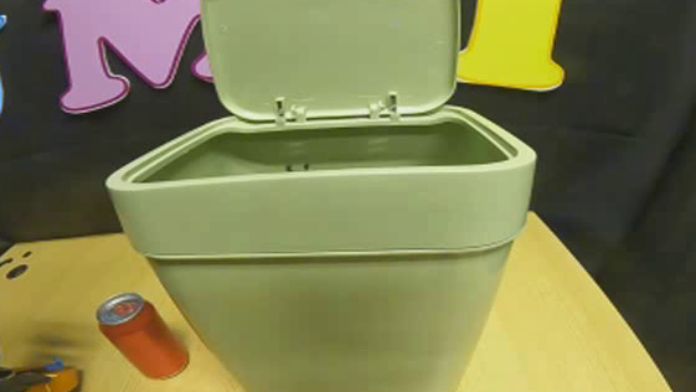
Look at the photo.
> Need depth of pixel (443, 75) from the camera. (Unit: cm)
27.9 cm
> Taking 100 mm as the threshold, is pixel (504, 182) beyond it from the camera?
Yep
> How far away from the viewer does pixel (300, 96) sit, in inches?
11.6 in
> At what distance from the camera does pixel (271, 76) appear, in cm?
28.0 cm
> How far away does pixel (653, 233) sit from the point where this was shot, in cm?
50.1 cm
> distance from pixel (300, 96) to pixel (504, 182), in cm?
20.7 cm
